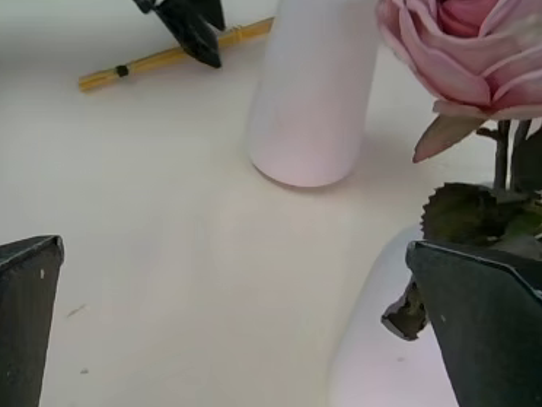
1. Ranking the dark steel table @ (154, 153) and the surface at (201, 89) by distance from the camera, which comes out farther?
I can't tell, because I don't see any dark steel table.
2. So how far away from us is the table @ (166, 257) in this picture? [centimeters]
The table @ (166, 257) sits about 35.4 cm away.
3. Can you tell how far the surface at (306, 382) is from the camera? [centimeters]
Depth: 31.3 cm.
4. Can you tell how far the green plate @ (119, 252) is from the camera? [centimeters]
This photo doesn't show any green plate.
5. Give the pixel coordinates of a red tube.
There isn't a red tube in this view.
